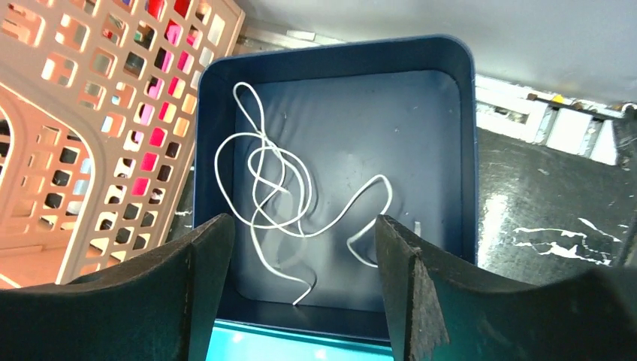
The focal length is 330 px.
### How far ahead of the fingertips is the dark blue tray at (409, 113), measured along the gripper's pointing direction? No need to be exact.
About 12 cm along the axis.

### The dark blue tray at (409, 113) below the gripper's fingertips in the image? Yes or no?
No.

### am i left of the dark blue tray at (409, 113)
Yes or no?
Yes

